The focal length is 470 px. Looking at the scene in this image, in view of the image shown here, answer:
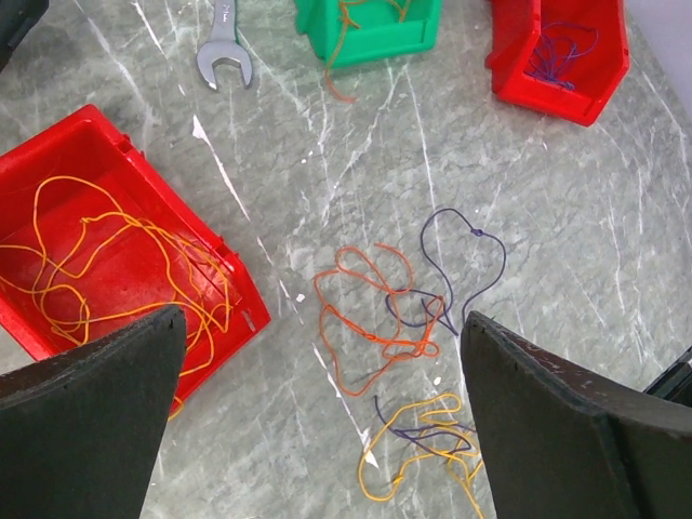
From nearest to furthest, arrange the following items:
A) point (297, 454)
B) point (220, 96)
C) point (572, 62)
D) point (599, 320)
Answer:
1. point (297, 454)
2. point (220, 96)
3. point (599, 320)
4. point (572, 62)

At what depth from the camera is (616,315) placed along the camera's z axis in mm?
500

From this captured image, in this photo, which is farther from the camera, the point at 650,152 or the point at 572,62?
the point at 650,152

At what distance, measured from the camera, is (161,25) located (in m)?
0.40

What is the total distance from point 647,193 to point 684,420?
594 millimetres

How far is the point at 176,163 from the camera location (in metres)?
0.38

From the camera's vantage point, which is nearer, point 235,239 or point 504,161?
point 235,239

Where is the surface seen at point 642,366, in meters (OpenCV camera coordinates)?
(0.318, 0.114, 0.497)

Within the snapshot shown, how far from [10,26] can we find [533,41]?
417 millimetres

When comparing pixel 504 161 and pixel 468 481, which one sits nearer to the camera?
pixel 468 481

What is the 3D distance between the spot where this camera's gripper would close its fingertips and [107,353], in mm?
66

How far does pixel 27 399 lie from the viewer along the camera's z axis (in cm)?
7.4

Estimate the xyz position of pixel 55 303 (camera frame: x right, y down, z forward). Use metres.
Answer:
(-0.201, 0.030, 0.319)

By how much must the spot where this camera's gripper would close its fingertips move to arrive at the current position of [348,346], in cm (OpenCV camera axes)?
(0.9, 5.5, 24.3)

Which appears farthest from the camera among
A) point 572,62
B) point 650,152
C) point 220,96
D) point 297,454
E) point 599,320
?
point 650,152

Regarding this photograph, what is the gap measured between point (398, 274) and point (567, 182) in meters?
0.24

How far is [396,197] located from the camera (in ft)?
1.44

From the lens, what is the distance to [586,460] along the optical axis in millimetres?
73

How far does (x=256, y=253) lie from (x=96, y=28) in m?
0.23

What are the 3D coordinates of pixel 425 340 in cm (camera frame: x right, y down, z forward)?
(7.0, 7.2, 41.5)

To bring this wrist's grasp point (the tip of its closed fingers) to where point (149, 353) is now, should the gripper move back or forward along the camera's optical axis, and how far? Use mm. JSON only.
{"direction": "back", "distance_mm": 30}

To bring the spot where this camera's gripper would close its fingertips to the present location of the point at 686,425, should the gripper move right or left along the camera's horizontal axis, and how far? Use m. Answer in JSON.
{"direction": "right", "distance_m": 0.052}

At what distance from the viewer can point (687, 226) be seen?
1.870 ft

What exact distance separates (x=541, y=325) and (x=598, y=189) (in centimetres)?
18.6

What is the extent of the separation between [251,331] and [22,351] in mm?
154

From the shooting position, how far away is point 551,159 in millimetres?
517

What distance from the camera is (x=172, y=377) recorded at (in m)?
0.14
